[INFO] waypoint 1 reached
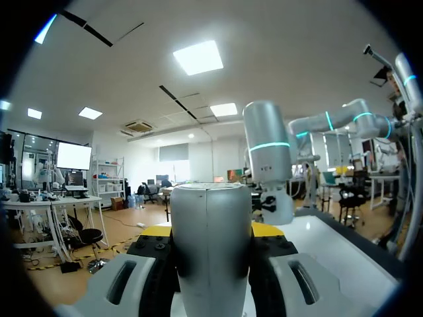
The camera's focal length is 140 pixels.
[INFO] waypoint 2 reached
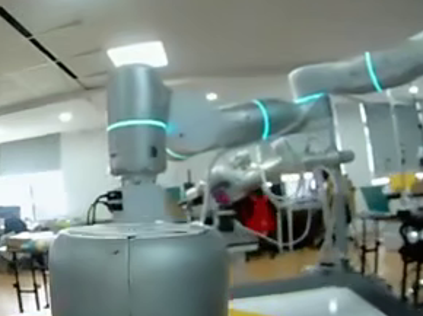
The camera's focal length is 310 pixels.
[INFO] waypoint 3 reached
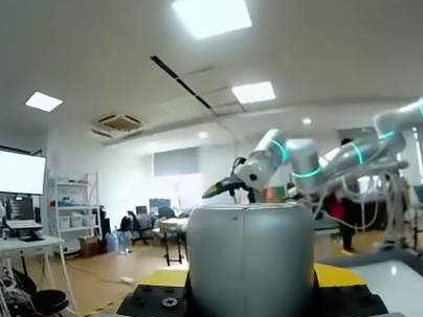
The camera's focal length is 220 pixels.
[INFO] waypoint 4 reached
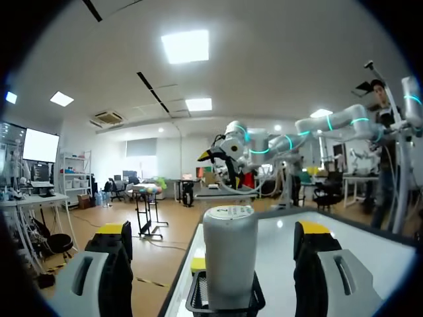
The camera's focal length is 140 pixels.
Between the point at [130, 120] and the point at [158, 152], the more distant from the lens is the point at [158, 152].
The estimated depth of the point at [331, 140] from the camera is 4.1 metres.
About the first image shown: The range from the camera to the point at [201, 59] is 1.6 metres.
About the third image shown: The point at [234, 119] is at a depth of 4.3 metres.
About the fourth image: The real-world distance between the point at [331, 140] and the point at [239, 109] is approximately 4.1 metres.
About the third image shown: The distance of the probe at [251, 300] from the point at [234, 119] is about 4.3 metres.
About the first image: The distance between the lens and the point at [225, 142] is 5.0 metres.
